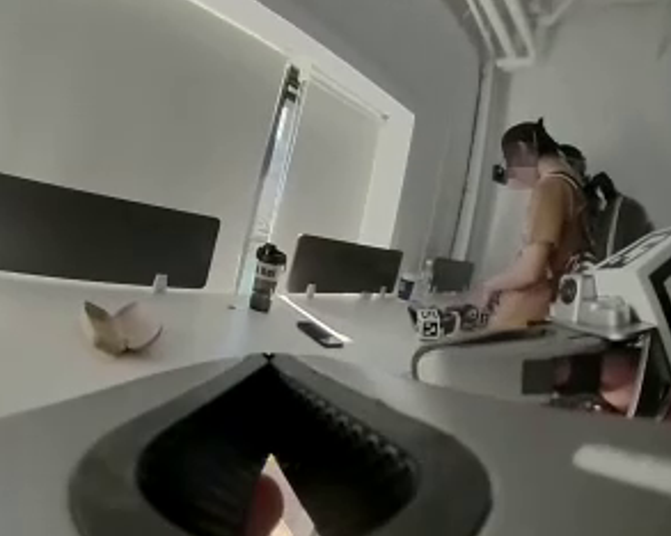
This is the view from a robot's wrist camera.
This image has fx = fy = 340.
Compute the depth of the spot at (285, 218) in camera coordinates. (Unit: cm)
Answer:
156 cm
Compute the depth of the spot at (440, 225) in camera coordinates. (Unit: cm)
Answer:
253 cm
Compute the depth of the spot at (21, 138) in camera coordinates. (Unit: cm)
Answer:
67 cm
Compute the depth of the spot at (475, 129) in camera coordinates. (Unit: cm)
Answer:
273 cm
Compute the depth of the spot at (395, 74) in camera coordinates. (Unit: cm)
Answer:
168 cm
